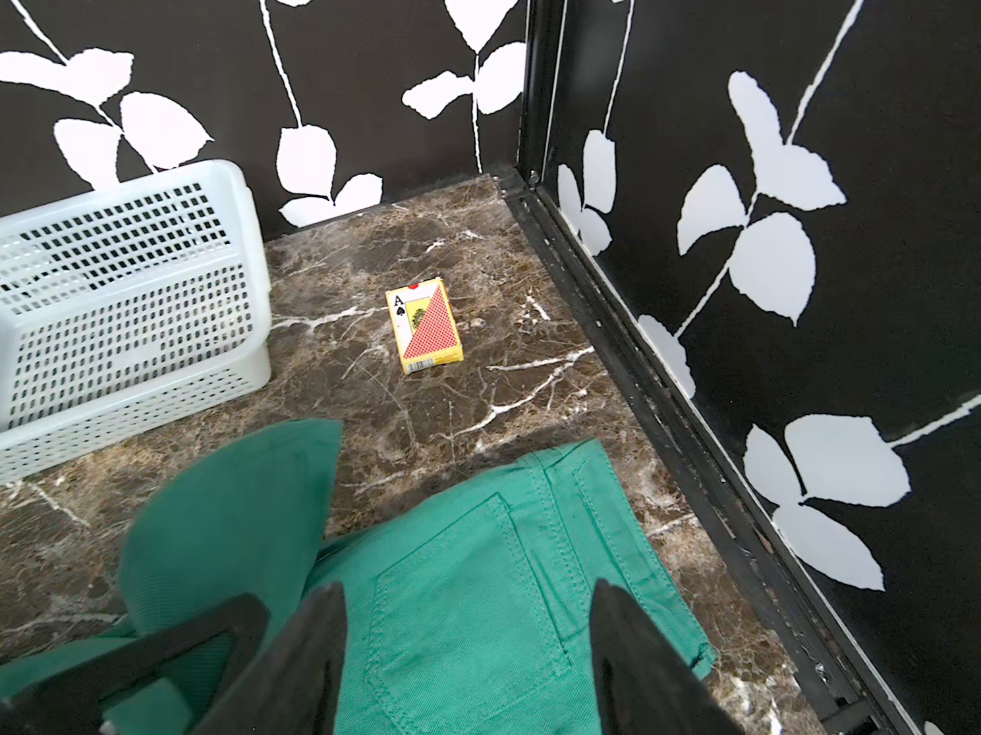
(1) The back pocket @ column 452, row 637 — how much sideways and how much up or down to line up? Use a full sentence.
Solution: Getting the TCP in line with the back pocket @ column 452, row 637 takes 8 mm left and 234 mm down.
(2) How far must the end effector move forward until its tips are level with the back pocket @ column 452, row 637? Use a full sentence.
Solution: The approach depth from the fingertips to the back pocket @ column 452, row 637 is about 139 mm.
